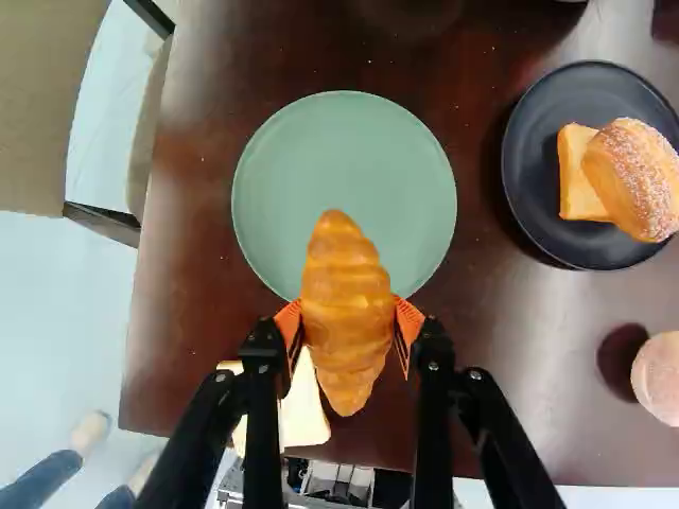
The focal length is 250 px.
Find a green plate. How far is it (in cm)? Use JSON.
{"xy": [347, 151], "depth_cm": 29.0}
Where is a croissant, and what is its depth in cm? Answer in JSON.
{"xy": [345, 297], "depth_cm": 14.8}
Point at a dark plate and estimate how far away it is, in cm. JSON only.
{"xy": [590, 94], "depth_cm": 29.3}
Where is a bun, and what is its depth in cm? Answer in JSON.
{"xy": [630, 163], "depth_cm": 23.5}
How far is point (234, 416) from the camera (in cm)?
11.8
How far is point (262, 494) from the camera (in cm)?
7.8
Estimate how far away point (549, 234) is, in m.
0.30
